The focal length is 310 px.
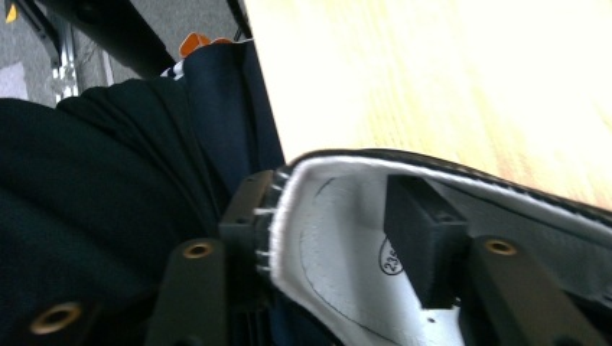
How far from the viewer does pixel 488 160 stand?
4.83 inches

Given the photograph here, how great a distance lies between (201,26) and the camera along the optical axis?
86.9 cm

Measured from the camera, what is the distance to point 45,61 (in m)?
0.99

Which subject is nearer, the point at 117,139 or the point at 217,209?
the point at 217,209

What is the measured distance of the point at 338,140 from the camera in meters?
0.14

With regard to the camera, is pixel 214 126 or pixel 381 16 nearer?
pixel 381 16

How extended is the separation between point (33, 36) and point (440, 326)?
138.8 cm

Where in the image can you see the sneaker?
(339, 244)

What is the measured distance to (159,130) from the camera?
21.6 cm

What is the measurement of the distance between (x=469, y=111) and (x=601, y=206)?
57mm

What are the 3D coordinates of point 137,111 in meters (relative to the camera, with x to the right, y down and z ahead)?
(-0.121, -0.044, 0.225)

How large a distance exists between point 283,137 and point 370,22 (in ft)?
0.21

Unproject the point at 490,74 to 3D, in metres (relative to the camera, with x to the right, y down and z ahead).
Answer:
(0.075, -0.040, 0.126)

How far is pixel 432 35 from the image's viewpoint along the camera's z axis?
0.13 m

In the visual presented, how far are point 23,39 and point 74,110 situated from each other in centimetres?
115.5

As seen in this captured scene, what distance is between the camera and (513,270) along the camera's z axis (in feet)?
0.20

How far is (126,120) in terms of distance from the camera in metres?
0.22

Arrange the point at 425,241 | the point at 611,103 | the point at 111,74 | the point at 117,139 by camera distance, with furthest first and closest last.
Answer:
the point at 111,74 → the point at 117,139 → the point at 611,103 → the point at 425,241
